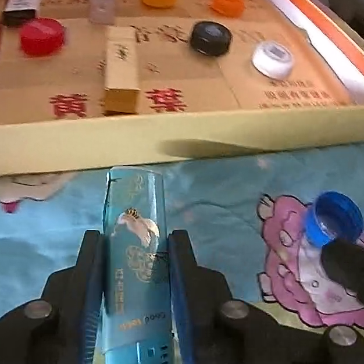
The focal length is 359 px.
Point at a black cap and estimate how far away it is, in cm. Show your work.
Pixel: (211, 37)
Edges: (190, 33), (230, 45)
Apparent size = sqrt((230 - 190)**2 + (45 - 33)**2) = 42 px
Physical size ~ 2.9 cm
Depth = focal length * physical size / apparent size = 359 * 2.9 / 42 = 24.8 cm
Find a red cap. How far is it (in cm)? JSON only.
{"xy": [42, 37], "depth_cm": 21.2}
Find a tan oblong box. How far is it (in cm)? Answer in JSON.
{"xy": [123, 74], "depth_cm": 18.8}
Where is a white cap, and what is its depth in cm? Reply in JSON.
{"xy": [272, 56], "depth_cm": 22.9}
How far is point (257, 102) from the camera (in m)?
0.21
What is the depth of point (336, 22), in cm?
33.9
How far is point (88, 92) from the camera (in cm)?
20.2
